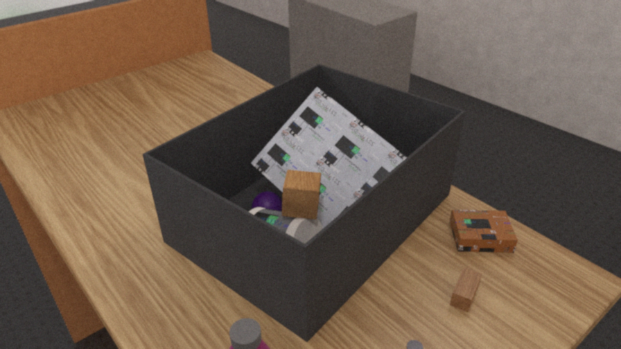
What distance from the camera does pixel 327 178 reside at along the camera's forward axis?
2.513 ft

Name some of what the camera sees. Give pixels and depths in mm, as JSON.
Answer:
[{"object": "block", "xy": [301, 194], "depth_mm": 656}, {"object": "box", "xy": [482, 231], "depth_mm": 784}]

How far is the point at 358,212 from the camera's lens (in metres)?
0.630

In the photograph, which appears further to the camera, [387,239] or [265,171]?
[265,171]

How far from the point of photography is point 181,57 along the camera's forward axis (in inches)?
56.02

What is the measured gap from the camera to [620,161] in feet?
8.038

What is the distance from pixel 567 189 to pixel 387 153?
72.90 inches

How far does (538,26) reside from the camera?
256.4 cm

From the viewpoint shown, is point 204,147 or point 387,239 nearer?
point 387,239

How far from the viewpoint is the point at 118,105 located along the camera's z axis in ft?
3.908

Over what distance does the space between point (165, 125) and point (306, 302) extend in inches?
25.58

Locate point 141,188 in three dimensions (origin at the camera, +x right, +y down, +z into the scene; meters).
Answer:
(-0.310, 0.026, 0.927)

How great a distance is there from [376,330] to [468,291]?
137 millimetres

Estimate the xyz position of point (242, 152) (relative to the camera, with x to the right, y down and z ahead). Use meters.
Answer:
(-0.118, -0.038, 0.874)

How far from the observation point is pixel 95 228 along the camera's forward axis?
2.753 ft

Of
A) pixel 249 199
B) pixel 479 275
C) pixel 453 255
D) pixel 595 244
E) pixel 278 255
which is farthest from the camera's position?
pixel 595 244

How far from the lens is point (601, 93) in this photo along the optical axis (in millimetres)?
2476

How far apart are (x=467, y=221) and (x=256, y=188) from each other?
1.219 ft
